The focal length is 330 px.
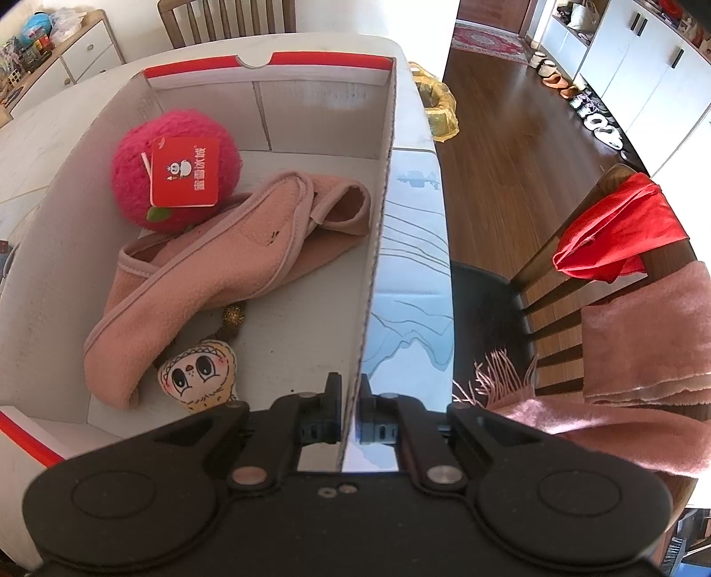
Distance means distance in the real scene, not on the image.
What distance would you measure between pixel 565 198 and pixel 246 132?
1.421 meters

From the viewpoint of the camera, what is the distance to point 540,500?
0.045m

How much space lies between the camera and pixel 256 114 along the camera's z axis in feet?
0.766

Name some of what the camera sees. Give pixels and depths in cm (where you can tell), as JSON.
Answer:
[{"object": "pale blue mat", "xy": [413, 284]}, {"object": "small beige cartoon plush", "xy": [198, 375]}, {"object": "gold bead", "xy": [233, 315], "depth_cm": 20.8}, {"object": "folded pink fleece cloth", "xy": [213, 271]}, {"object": "pink plush ball", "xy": [176, 178]}]

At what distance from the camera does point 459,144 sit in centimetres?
127.0

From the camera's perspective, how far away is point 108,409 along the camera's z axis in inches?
6.66

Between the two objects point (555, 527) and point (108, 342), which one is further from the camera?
point (108, 342)

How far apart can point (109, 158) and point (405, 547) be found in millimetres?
274

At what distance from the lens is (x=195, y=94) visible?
8.15 inches

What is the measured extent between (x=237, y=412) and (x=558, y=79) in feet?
9.005

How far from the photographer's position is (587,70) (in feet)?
5.365

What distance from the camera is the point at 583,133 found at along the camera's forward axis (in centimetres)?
140.9

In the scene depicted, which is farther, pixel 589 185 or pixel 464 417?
pixel 589 185

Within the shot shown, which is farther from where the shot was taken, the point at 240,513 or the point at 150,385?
the point at 150,385

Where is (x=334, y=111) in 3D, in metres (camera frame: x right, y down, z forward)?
(-0.020, -0.157, 0.231)

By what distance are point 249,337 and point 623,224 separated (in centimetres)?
41.5

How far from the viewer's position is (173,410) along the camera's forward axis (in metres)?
0.190

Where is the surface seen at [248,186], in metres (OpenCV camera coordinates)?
(-0.094, -0.101, 0.254)
